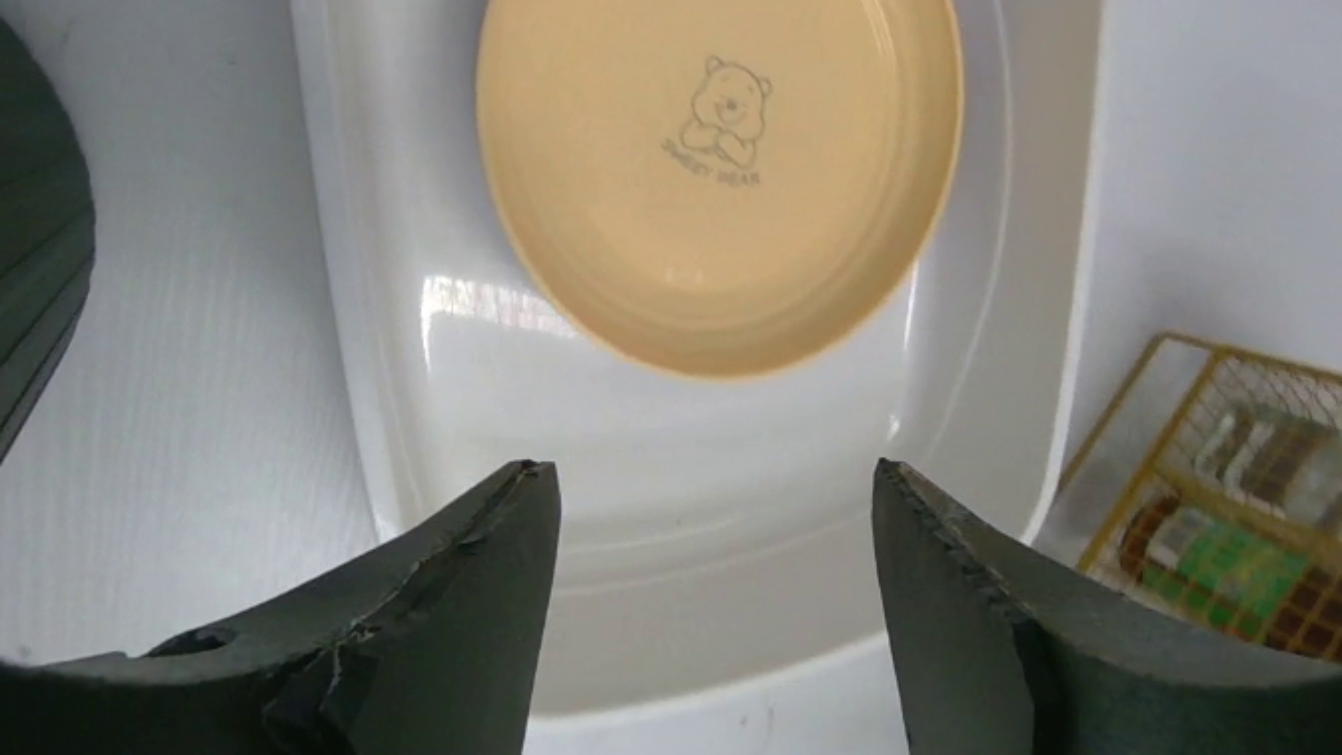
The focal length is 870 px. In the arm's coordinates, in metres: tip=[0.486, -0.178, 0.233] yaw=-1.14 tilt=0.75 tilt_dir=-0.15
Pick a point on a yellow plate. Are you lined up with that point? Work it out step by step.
Yellow plate: at (719, 68)
Going straight down, the gripper lands at: (476, 291)
Gap right in the image: about 0.093 m
Gap up in the image: about 0.080 m
Image right, in the arm's axes = (cos(yaw), sin(yaw)) = (cos(-1.14), sin(-1.14)) = (0.418, -0.909)
Image up, in the arm's axes = (-sin(yaw), cos(yaw)) = (0.909, 0.418)
Move = gap right * image right + gap up * image up = 0.093 * (0.418, -0.909) + 0.080 * (0.909, 0.418) = (0.112, -0.051) m
Goal = tip + move = (0.486, -0.178) + (0.112, -0.051) = (0.598, -0.229) m
Length of the move = sqrt(0.112^2 + (-0.051)^2) = 0.123 m
Lined up (within 0.02 m)? 0.123 >= 0.02, so no
